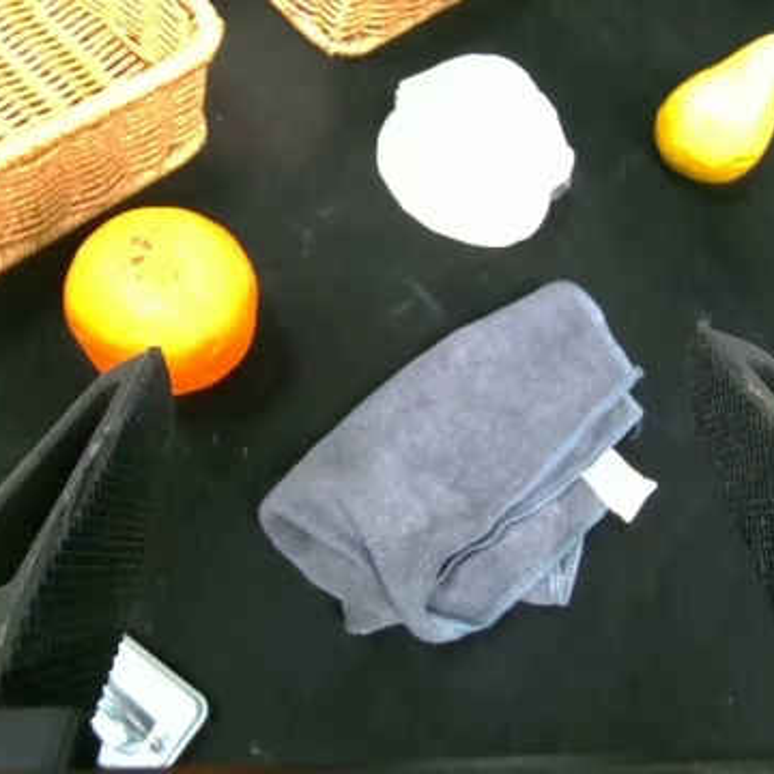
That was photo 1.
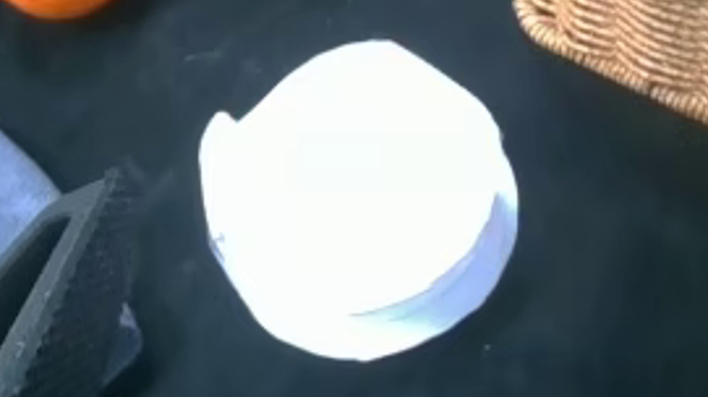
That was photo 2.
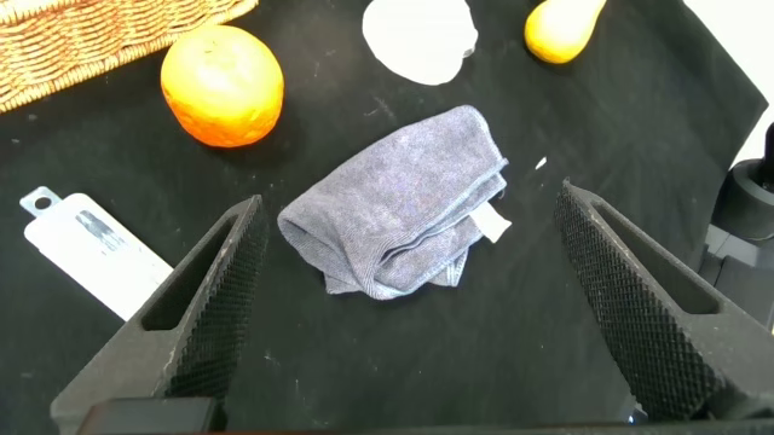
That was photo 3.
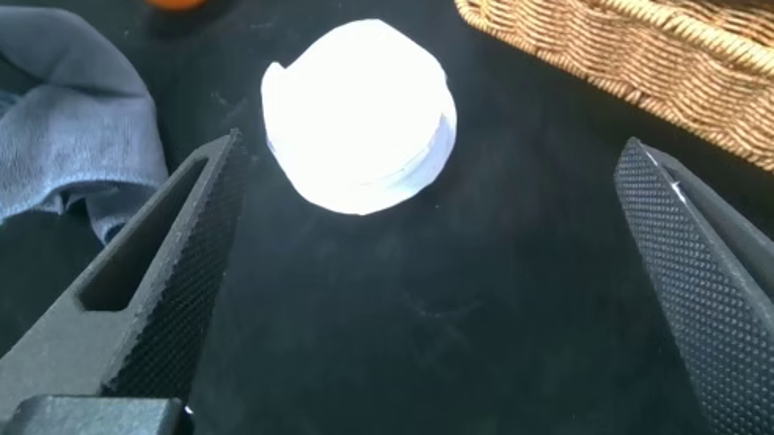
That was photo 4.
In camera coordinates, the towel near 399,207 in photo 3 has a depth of 0.28 m.
